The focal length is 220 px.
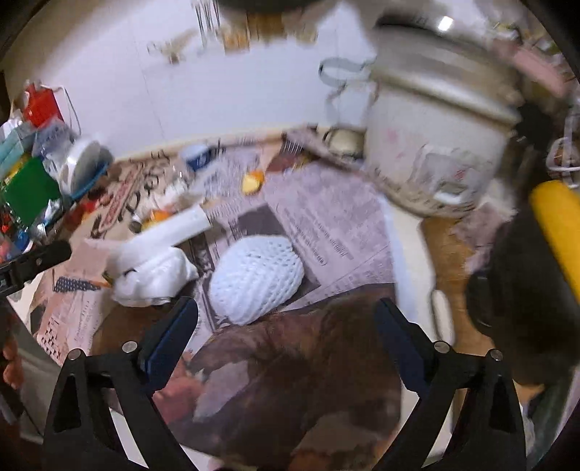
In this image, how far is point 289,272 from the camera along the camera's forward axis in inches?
8.77

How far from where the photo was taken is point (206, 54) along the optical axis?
1.060 ft

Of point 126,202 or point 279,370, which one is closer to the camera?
point 279,370

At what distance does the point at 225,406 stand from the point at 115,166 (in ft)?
2.246

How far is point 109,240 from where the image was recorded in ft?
1.161

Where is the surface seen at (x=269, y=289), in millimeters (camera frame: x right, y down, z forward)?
(-14, 48, 212)

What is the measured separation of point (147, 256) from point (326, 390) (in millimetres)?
257

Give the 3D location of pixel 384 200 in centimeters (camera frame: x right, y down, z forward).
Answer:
(16.7, -6.4, 33.9)

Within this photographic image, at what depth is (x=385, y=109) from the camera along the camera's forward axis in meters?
0.238

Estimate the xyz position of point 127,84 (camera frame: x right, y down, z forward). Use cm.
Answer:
(-39.3, -38.9, 35.0)

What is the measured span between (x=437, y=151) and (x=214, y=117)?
0.455 meters

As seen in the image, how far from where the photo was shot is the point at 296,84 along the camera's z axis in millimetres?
378

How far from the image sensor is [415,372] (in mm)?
60

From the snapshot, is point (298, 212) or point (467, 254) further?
point (298, 212)

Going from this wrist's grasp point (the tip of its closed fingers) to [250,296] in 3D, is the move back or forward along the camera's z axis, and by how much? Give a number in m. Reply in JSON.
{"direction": "forward", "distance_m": 0.078}

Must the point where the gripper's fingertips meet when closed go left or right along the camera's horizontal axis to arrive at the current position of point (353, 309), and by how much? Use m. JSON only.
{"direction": "right", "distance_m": 0.077}

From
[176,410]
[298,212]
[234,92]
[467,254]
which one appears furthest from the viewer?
[234,92]

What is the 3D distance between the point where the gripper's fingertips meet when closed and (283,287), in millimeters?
90

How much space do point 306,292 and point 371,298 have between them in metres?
0.078

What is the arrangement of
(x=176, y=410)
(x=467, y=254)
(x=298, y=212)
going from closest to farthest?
(x=176, y=410) → (x=467, y=254) → (x=298, y=212)

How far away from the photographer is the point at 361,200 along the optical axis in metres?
0.346

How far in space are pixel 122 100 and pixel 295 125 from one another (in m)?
0.469

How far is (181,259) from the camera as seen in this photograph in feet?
0.815

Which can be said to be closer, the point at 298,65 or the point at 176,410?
the point at 176,410

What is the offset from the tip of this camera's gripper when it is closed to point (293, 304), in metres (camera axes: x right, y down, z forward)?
(0.009, 0.038, 0.118)

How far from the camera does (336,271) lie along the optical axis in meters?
0.269

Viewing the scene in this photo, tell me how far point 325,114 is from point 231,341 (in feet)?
1.499
